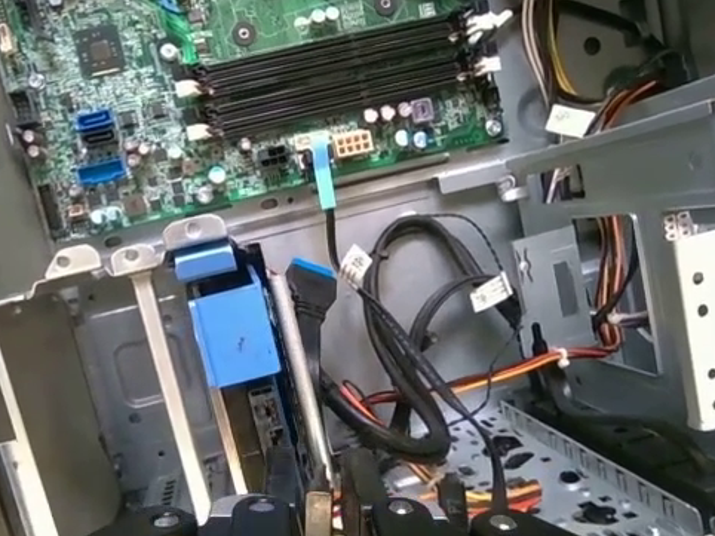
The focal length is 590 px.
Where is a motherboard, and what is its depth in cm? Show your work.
Position in the image: (183, 77)
Edge pixels: (8, 94), (473, 16)
Apparent span = √((473 − 8)² + (94 − 16)²) = 471 px
Physical span ≈ 23.3 cm
Distance = focal length × physical span ÷ apparent span = 590 × 23.3 ÷ 471 = 29.2 cm
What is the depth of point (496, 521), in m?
0.108
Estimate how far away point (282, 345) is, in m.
0.179
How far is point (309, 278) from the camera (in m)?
0.264
